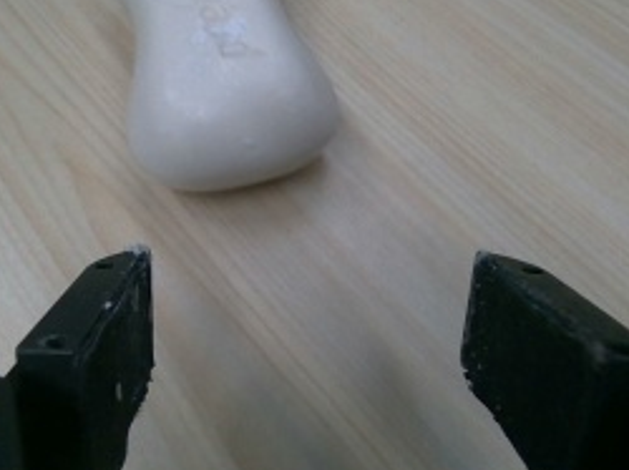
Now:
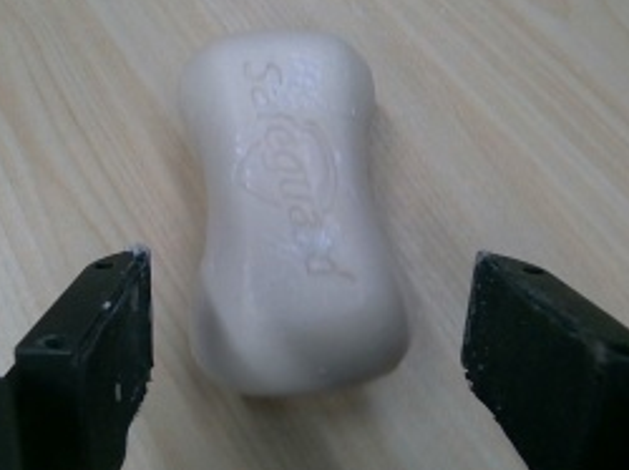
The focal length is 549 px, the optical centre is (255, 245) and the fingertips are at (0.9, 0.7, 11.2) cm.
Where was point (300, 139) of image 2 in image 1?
out of view
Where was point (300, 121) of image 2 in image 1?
out of view
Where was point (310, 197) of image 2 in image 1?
out of view
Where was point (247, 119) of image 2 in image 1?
out of view
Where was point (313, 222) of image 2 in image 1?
[223, 16]
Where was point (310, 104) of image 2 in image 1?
out of view
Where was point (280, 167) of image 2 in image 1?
out of view
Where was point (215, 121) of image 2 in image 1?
out of view
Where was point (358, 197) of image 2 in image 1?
out of view
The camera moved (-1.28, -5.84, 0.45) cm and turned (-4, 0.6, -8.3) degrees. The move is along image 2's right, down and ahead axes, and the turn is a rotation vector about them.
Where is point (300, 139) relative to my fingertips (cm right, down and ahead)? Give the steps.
Match in image 1: out of view, so can't triangulate
Depth ≈ 12.6 cm
Right of the camera = (x − centre x) × depth ÷ focal length = (300 − 255) × 12.6 ÷ 549 = 1.0 cm
Down from the camera = (y − centre y) × depth ÷ focal length = (139 − 245) × 12.6 ÷ 549 = -2.4 cm
Offset = (right, down, depth) − fingertips = (1.0, -2.4, 12.6) − (0.9, 0.7, 11.2) = (0.1, -3.1, 1.4) cm
Between the fingers? no
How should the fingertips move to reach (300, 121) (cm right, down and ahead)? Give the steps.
Match in image 1: out of view, so can't triangulate
Depth ≈ 12.8 cm
Right of the camera = (x − centre x) × depth ÷ focal length = (300 − 255) × 12.8 ÷ 549 = 1.0 cm
Down from the camera = (y − centre y) × depth ÷ focal length = (121 − 245) × 12.8 ÷ 549 = -2.9 cm
Offset = (right, down, depth) − fingertips = (1.0, -2.9, 12.8) − (0.9, 0.7, 11.2) = (0.1, -3.6, 1.6) cm
Between the fingers? no
